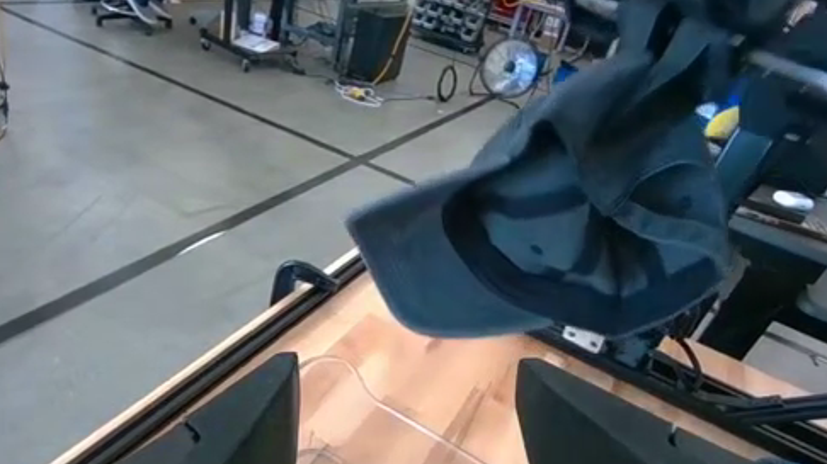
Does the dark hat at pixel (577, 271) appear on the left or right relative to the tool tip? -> right
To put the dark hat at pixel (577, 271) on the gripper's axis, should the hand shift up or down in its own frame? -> down
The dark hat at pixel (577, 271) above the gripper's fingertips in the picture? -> yes
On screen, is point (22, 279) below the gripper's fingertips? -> no
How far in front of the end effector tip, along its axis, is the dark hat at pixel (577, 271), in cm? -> 23.4
